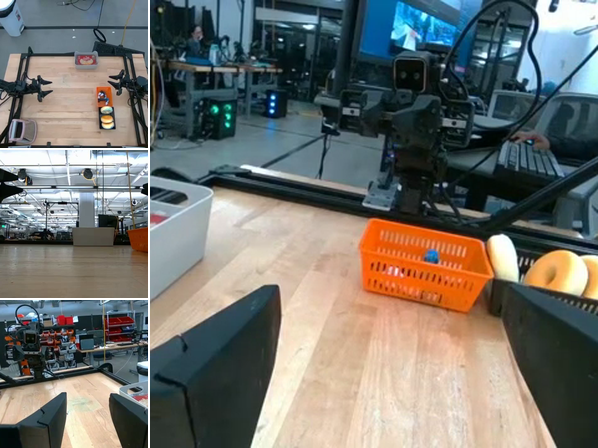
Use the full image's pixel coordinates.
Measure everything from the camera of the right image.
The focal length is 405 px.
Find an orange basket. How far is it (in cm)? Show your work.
Position in the image: (402, 289)
Opposite edges: (359, 253), (491, 280)
Span in pixels = √((491 - 359)² + (280 - 253)²) = 135 px
Physical span ≈ 14.7 cm
Depth = focal length · physical span / span in pixels = 405 · 14.7 / 135 = 44.1 cm
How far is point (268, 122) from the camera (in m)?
5.474
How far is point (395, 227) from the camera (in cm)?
54.8
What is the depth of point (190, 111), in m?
4.465
